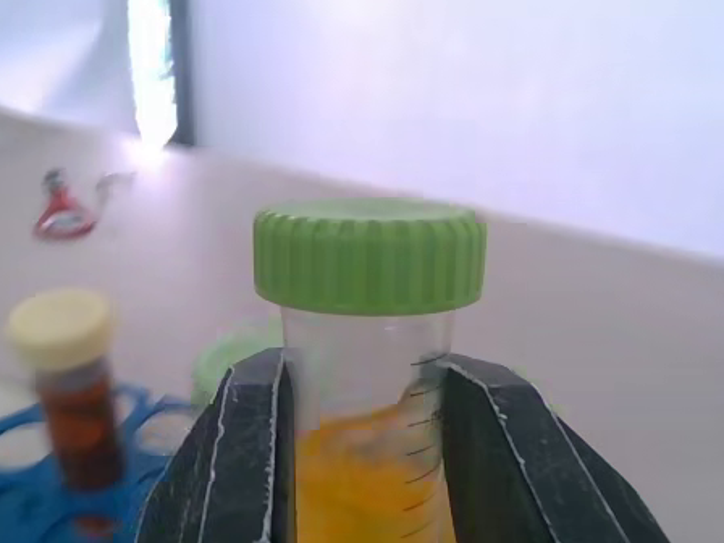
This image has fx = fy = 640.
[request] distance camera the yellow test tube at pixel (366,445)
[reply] 9.3 centimetres
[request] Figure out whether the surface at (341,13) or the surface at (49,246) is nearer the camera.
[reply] the surface at (49,246)
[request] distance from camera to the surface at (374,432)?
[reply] 9.2 centimetres
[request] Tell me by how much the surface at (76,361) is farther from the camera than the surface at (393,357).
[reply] 10.9 centimetres
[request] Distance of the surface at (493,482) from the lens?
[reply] 7.5 centimetres
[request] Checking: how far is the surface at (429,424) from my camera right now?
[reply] 9.6 centimetres
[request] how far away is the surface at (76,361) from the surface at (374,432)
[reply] 14.2 centimetres
